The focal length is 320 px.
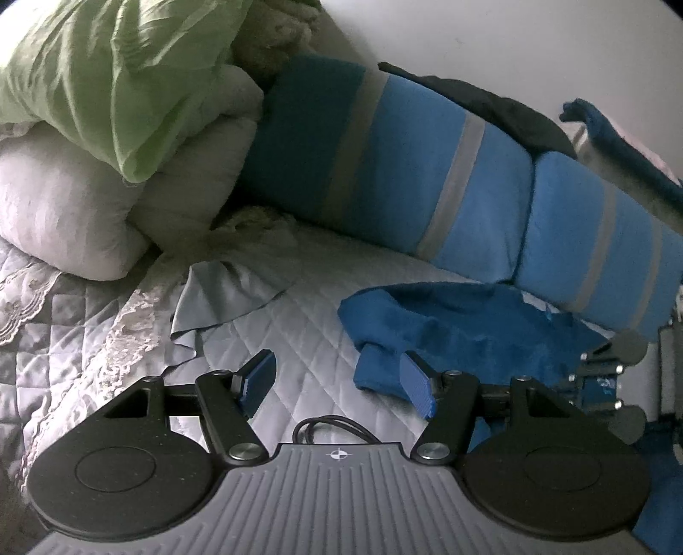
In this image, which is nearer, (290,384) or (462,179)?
(290,384)

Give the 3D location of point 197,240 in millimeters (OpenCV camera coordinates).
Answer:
(-190, -58, 389)

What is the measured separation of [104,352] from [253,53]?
0.51 meters

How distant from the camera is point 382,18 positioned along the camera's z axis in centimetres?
66.5

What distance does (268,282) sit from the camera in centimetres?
38.3

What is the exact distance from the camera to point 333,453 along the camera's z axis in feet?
0.20

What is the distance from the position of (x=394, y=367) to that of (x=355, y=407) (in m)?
0.05

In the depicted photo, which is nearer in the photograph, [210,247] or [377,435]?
[377,435]

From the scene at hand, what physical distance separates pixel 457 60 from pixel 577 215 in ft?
1.79

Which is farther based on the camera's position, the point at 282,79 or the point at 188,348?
the point at 282,79

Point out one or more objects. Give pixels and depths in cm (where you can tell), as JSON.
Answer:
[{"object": "grey cloth", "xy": [222, 295], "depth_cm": 32.7}, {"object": "quilt", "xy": [64, 342]}, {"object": "dark blue fleece garment", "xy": [461, 329]}, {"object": "green sheet", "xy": [115, 73], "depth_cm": 15.3}]

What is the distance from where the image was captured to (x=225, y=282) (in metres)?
0.34

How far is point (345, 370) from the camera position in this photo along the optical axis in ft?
1.00

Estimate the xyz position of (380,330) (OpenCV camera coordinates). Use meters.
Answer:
(0.039, 0.045, 0.302)

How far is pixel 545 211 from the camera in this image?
52.9 cm

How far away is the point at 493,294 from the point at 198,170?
1.623 feet

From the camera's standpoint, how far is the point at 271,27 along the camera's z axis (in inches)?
15.95

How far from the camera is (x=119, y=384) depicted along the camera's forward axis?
202 mm
